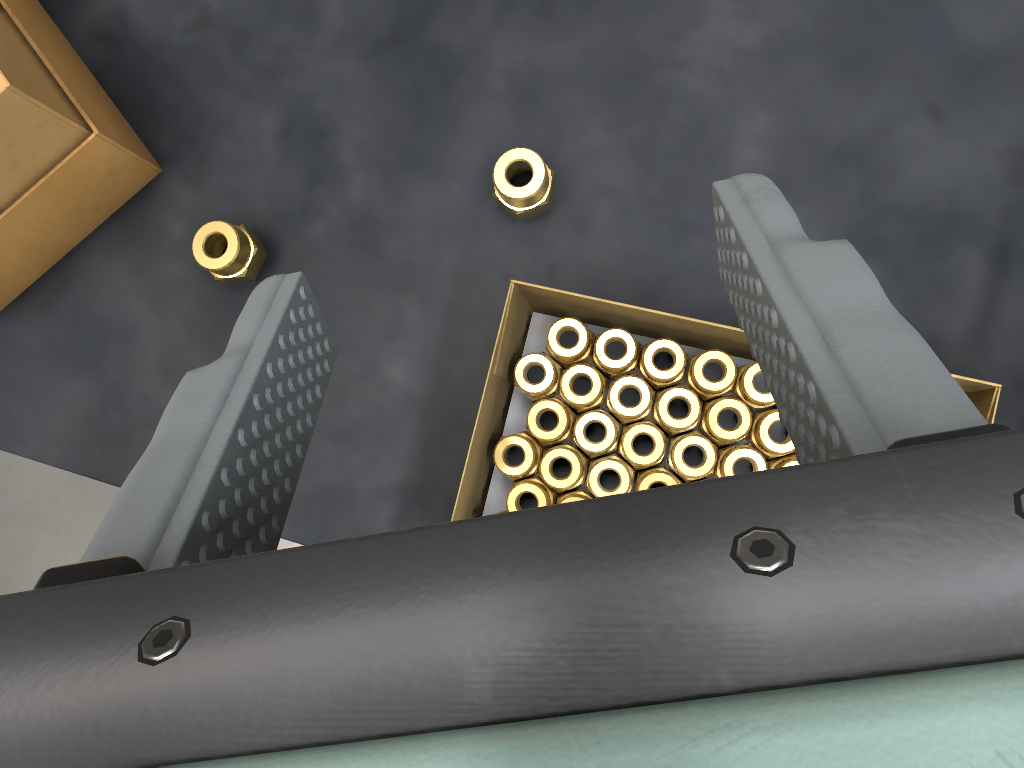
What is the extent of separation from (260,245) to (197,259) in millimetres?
32

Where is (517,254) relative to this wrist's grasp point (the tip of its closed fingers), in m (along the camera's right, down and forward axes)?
(0.003, -0.040, 0.219)

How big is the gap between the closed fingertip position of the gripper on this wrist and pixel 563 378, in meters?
0.168

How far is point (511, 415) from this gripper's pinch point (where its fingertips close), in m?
0.193

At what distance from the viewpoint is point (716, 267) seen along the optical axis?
35.5 cm

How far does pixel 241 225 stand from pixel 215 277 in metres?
0.029

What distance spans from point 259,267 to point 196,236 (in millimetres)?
33

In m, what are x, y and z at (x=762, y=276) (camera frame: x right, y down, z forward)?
(0.037, -0.016, 0.112)

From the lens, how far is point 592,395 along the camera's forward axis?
0.314 m

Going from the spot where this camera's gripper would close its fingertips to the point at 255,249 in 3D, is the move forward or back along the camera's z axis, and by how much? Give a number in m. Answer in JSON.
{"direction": "forward", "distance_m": 0.229}

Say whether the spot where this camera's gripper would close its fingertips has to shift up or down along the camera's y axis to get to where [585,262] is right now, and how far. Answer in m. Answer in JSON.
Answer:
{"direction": "up", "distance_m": 0.036}

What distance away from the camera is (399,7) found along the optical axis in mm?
392

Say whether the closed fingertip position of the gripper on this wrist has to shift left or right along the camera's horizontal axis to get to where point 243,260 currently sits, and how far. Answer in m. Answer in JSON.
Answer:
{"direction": "left", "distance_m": 0.131}

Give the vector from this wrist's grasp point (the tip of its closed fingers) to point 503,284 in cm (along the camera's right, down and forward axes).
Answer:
(-0.4, -2.6, 21.9)

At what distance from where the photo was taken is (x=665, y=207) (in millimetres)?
361

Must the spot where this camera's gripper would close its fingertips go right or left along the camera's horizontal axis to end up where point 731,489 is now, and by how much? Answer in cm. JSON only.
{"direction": "right", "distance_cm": 1.9}

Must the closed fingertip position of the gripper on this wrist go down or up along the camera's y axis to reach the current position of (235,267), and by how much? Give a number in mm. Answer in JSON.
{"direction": "up", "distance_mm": 35}

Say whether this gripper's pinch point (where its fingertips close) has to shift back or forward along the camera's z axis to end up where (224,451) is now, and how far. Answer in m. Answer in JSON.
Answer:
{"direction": "back", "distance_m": 0.042}

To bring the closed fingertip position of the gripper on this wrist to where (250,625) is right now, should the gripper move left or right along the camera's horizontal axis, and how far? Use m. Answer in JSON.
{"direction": "left", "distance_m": 0.022}

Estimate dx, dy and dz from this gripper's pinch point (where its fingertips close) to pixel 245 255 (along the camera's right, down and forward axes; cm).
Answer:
(-13.0, -4.1, 22.4)
